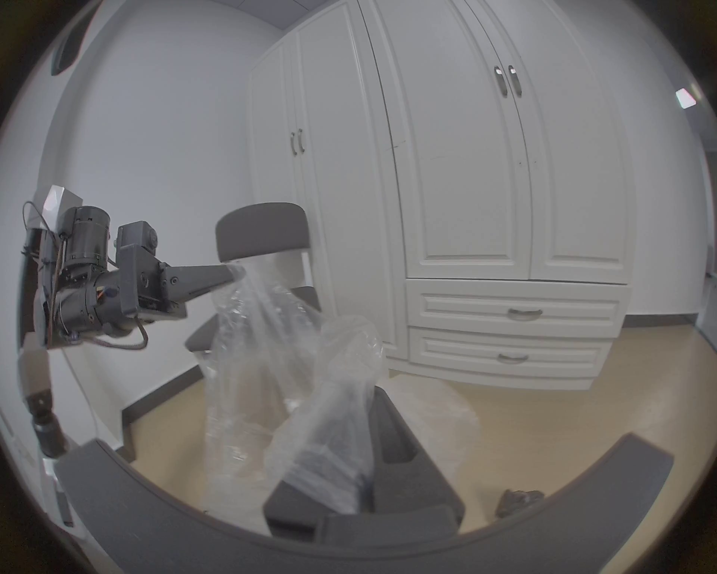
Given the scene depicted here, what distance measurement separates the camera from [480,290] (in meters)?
0.543

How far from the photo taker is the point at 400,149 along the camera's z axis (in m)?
0.528

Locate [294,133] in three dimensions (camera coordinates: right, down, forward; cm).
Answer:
(-28.0, -66.9, 68.1)

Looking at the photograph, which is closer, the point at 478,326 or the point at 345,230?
the point at 478,326

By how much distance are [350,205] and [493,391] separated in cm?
90.3

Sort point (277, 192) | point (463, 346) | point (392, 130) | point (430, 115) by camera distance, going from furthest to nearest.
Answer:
point (277, 192), point (463, 346), point (392, 130), point (430, 115)

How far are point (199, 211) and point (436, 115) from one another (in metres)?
1.174

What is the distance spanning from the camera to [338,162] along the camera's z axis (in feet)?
2.108

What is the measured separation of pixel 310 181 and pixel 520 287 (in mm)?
844

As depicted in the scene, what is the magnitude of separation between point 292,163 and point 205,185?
57.0 cm

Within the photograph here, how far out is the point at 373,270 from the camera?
2.374ft

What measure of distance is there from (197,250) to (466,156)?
49.69 inches

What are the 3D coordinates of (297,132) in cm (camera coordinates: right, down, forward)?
(-26.4, -66.4, 67.4)

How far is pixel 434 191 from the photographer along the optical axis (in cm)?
53.0

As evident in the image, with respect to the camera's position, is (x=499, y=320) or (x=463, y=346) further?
(x=463, y=346)

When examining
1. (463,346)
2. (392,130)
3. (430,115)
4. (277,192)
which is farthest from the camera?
(277,192)

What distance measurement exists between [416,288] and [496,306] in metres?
0.266

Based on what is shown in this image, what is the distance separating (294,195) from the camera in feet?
2.590

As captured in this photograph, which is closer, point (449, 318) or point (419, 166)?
point (419, 166)

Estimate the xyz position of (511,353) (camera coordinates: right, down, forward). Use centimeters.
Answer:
(53.2, 22.8, 54.8)

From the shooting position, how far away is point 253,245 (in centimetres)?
69.9

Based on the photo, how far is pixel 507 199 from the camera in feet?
1.424

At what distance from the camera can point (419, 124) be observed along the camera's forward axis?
472mm
